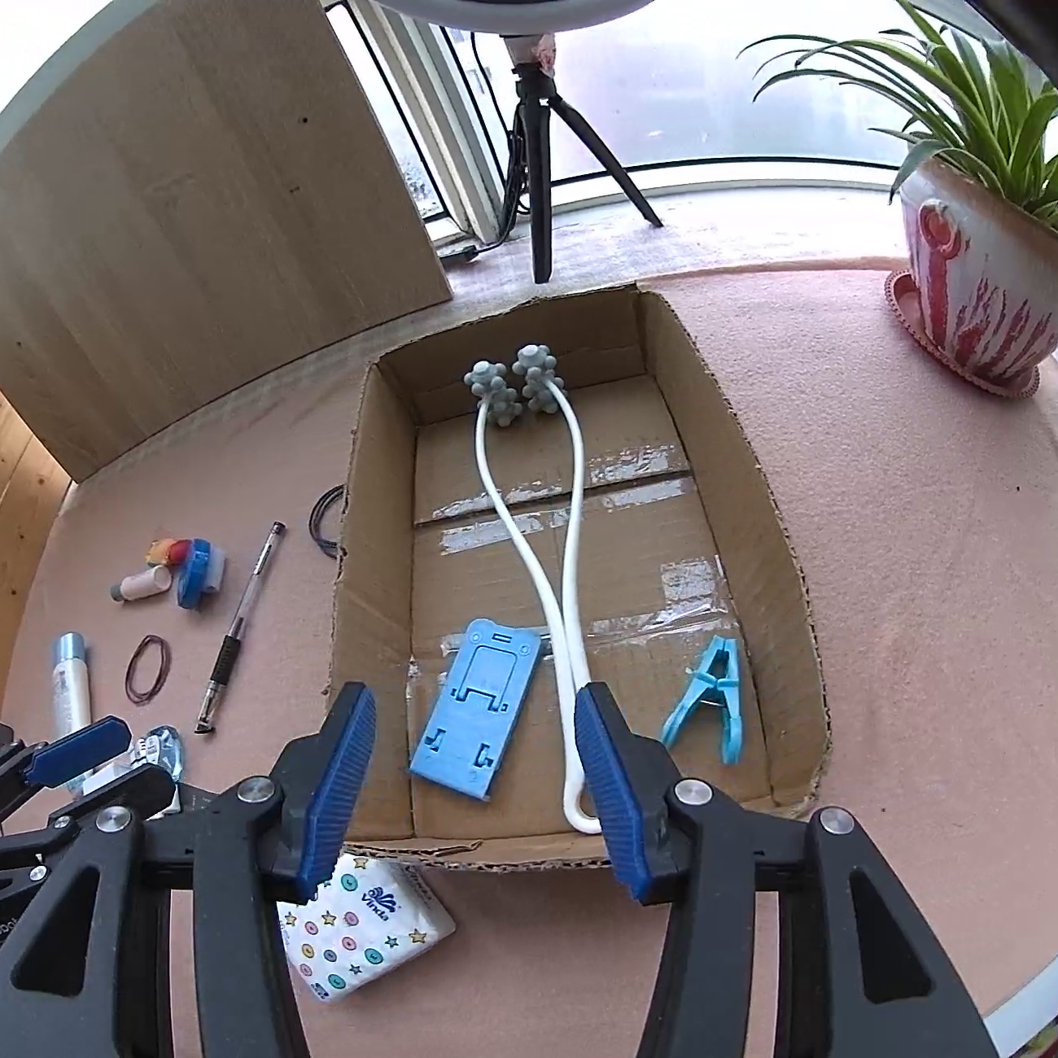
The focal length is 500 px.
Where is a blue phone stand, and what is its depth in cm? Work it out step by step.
Pixel: (478, 708)
Endpoints: (446, 787), (507, 625)
Size in pixels = √((507 − 446)² + (787 − 625)²) = 173 px
Actual size ≈ 7.6 cm
Distance from the camera = focal length × actual size / size in pixels = 500 × 7.6 / 173 = 22.0 cm
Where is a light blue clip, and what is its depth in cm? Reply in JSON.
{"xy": [710, 699], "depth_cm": 18.2}
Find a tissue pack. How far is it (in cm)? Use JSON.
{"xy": [360, 929], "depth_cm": 16.5}
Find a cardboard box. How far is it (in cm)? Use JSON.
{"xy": [780, 521], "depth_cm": 15.2}
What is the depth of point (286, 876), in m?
0.061
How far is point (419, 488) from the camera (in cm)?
29.2
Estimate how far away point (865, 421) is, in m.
0.221
